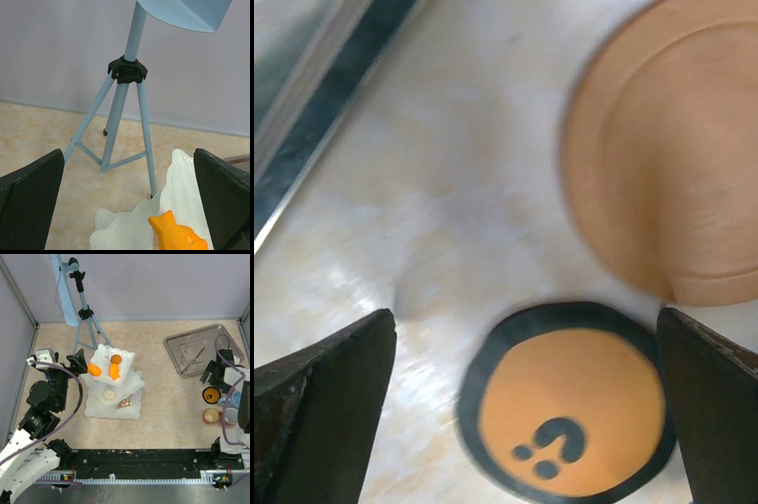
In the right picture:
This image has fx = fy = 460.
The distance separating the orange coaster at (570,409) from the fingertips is 41 mm.
